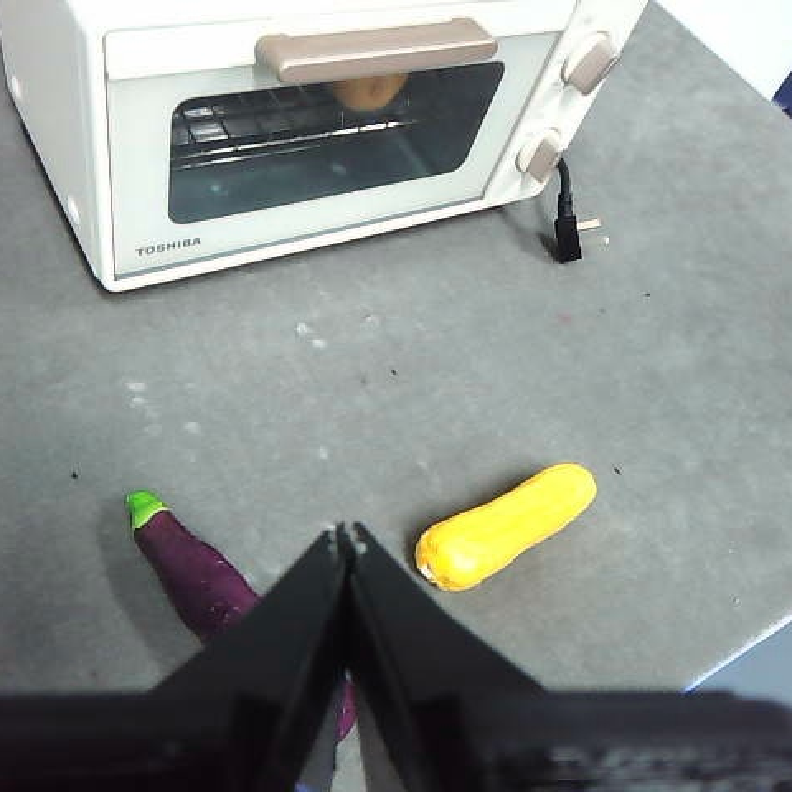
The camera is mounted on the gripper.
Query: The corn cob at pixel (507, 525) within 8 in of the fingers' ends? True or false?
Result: False
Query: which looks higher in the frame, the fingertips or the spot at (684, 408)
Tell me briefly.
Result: In the frame, the spot at (684, 408) appears higher than the fingertips.
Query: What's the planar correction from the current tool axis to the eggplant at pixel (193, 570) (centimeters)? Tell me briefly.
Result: Move 7.7 cm left and 14.3 cm down.
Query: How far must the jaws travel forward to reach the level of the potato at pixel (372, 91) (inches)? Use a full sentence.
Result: The forward distance from the fingertips along the gripper's axis to the potato at pixel (372, 91) is 14.7 in.
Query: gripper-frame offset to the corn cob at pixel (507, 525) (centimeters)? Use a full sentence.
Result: Move the gripper 9.1 cm right, 14.7 cm down and 26.9 cm forward.
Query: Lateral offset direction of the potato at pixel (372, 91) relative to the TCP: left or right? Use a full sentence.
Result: With the gripper as reference, the potato at pixel (372, 91) sits to the right.
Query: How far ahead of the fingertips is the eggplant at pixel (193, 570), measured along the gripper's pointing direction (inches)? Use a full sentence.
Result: Moving straight along its axis, the tool tip reaches the level of the eggplant at pixel (193, 570) after 8.6 in.
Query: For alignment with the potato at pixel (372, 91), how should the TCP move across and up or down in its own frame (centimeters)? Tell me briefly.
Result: The gripper should go 1.4 cm right and 8.5 cm up.
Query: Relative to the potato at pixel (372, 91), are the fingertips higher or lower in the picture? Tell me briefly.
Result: In the picture, the fingertips appear lower than the potato at pixel (372, 91).
